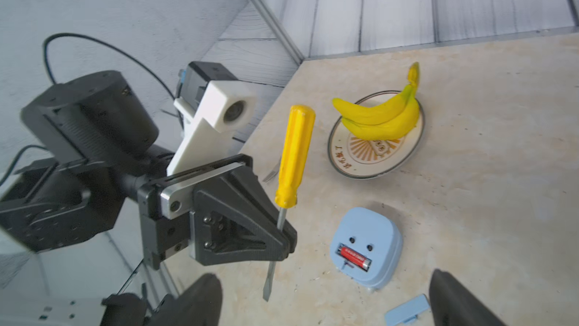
The along-axis distance from the fingertips to the cover at (407, 316) works out to 11.5 centimetres.
For the fingertips to be even with the plate at (338, 154), the arm must advance 36.1 centimetres.
Only counting the approach direction, the alarm at (375, 237) is forward of the fingertip plane by 18.1 centimetres.
In the photo, the bananas at (382, 120) is found to the right of the gripper.
From the fingertips, the distance to the battery at (354, 258) comes to 26.5 centimetres.
In the camera picture, the jaws need to travel toward the cover at (407, 316) by going down.
Along the gripper's pointing direction, the bananas at (382, 120) lies ahead of the fingertips by 33.5 centimetres.
The lateral offset of the plate at (338, 154) from the gripper fingertips is 2.1 centimetres right.
